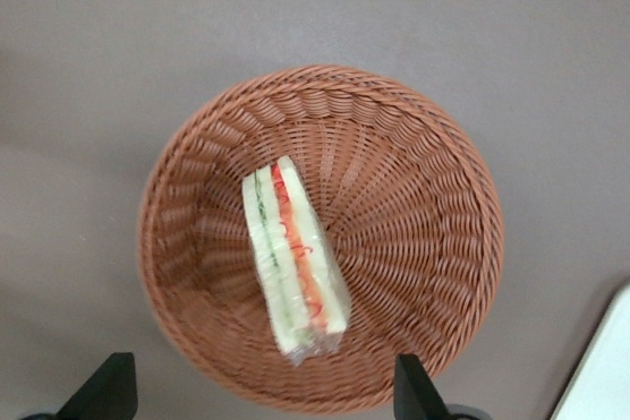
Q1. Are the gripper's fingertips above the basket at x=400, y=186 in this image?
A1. no

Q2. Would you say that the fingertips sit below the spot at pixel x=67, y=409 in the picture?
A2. no

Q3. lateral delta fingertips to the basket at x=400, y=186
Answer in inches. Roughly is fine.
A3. right 4

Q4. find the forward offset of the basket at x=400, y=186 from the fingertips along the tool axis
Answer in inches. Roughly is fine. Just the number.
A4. 9

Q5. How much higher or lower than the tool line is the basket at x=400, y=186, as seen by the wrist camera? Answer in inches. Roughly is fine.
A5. up 2

